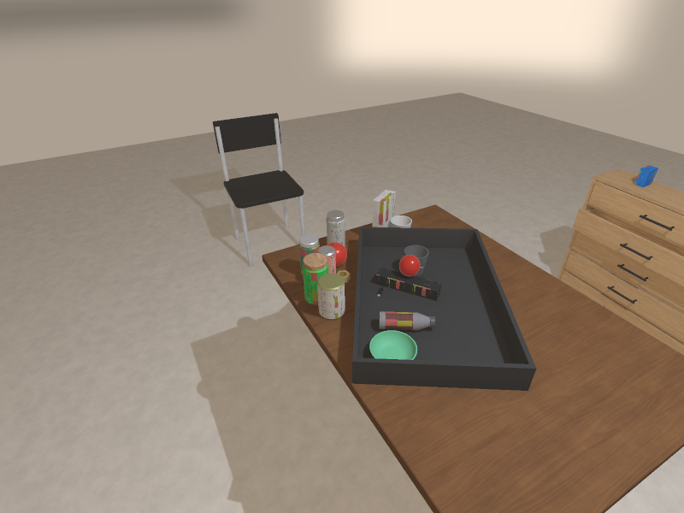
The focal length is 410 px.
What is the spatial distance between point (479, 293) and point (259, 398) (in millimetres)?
1134

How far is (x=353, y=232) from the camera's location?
1.51 m

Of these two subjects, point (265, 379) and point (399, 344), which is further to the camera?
point (265, 379)

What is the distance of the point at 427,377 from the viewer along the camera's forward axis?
0.92m

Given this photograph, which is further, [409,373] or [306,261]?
[306,261]

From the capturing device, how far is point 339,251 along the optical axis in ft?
4.23

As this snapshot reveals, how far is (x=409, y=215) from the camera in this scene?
1.62 metres

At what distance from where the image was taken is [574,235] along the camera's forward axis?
7.405 feet

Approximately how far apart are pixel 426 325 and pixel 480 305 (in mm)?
205

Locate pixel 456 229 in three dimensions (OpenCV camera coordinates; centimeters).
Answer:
(38.7, -9.1, 137.4)

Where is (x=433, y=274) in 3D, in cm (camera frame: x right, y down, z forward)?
(29.2, 5.6, 128.8)

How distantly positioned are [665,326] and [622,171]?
79.9 cm

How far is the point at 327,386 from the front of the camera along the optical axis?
1880mm

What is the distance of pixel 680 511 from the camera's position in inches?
55.93

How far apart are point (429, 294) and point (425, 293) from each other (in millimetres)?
13

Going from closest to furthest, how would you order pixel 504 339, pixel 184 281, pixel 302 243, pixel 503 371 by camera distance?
1. pixel 503 371
2. pixel 504 339
3. pixel 302 243
4. pixel 184 281

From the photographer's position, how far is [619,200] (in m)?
1.97

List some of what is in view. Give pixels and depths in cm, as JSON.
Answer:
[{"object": "box", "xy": [383, 209], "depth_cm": 136.3}, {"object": "can", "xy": [331, 296], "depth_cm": 107.5}, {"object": "bowl", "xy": [393, 345], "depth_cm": 103.2}, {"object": "bottle", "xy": [404, 321], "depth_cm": 105.6}]
